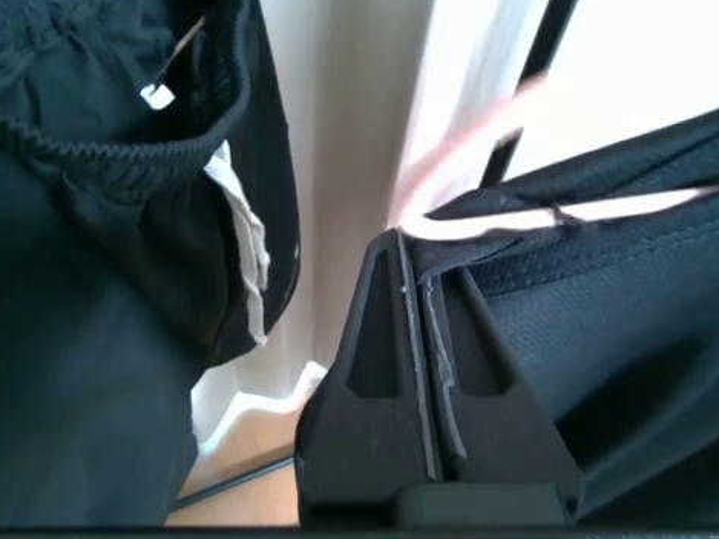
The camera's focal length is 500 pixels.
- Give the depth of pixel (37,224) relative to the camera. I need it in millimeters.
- 211 millimeters, roughly.
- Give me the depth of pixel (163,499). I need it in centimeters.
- 43.6 centimeters or so.
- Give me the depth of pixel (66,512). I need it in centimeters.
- It's about 29.1 centimeters away.
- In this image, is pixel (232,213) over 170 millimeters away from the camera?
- yes
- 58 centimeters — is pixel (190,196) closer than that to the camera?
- yes
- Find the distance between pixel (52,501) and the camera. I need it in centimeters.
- Pixel (52,501) sits about 27.7 centimeters away.
